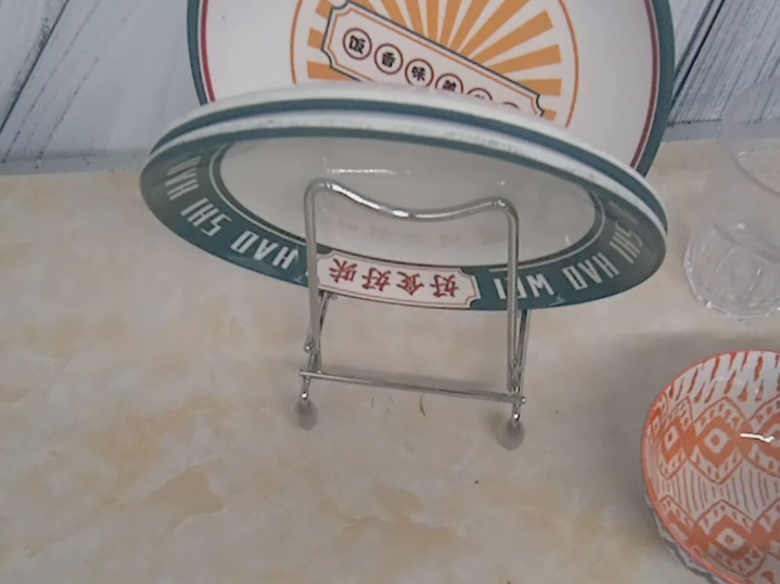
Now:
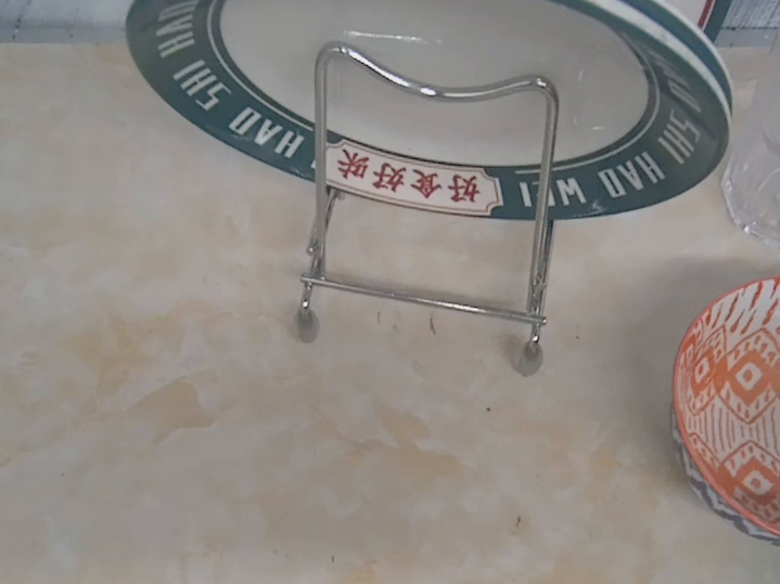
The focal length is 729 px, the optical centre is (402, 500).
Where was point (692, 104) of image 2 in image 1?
[631, 220]
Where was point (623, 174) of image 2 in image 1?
[583, 270]
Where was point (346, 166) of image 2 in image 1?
[337, 272]
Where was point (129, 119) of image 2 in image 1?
[141, 234]
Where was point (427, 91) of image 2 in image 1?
[402, 214]
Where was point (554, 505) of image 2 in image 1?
[542, 569]
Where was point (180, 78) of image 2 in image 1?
[187, 213]
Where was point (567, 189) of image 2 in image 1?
[536, 283]
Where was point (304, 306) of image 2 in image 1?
[303, 396]
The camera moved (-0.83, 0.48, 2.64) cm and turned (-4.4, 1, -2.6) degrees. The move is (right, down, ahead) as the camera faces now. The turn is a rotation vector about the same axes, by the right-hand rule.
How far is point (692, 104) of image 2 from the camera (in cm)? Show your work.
Match in image 1: (631, 220)
Lens distortion: small, but non-square pixels can throw off triangulation
Depth ≈ 21.6 cm
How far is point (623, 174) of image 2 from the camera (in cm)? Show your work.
Match in image 1: (583, 270)
Lens distortion: small, but non-square pixels can throw off triangulation
Depth ≈ 28.5 cm
